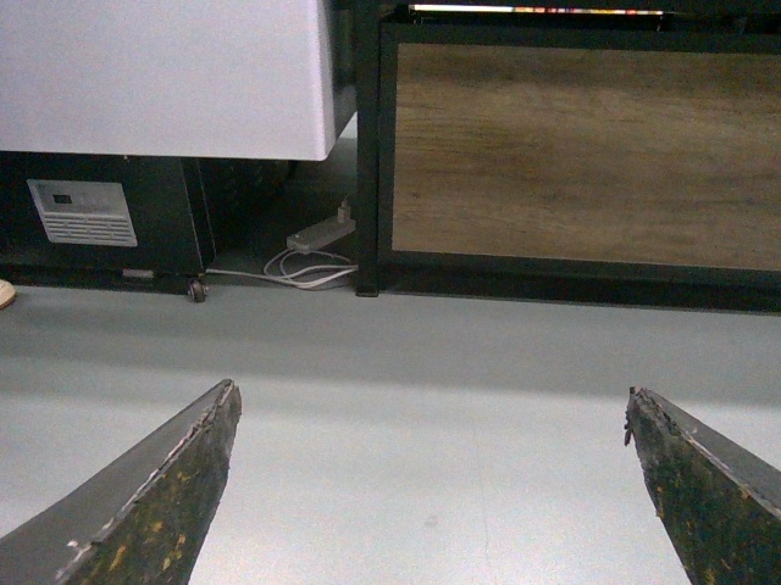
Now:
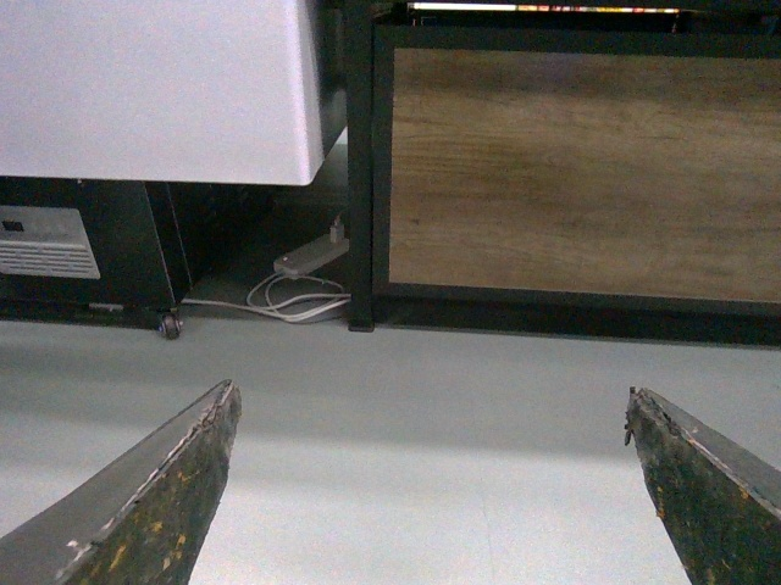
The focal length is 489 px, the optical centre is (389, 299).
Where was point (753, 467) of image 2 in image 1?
on the gripper
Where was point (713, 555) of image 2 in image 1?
on the gripper
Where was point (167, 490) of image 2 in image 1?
on the gripper
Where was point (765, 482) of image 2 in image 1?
on the gripper
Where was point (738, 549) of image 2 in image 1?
on the gripper
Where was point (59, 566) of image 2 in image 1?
on the gripper
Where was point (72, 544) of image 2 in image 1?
on the gripper
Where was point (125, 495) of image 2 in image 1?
on the gripper
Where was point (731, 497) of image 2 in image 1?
on the gripper
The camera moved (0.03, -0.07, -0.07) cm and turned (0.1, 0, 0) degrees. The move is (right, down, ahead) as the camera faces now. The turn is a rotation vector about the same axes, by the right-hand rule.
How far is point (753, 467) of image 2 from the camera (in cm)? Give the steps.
Same point in image 1: it moves with the camera, so can't triangulate
Depth ≈ 7.3 cm
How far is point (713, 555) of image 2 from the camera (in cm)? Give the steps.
Same point in image 1: it moves with the camera, so can't triangulate
Depth ≈ 7.8 cm
